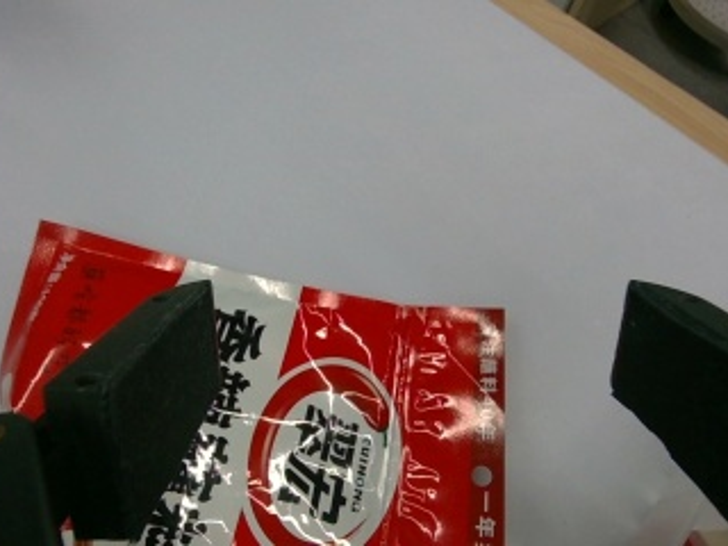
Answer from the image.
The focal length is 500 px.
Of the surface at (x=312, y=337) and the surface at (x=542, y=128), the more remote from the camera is the surface at (x=542, y=128).
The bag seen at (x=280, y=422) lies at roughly 21.1 centimeters from the camera.
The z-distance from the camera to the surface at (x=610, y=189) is 31.6 centimeters.
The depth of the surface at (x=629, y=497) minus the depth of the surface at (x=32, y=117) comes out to -6.9 centimeters.
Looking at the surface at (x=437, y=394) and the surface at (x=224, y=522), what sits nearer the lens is the surface at (x=224, y=522).
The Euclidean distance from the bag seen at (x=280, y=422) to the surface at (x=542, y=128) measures 26.2 centimeters.
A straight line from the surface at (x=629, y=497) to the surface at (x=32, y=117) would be 37.0 centimeters long.
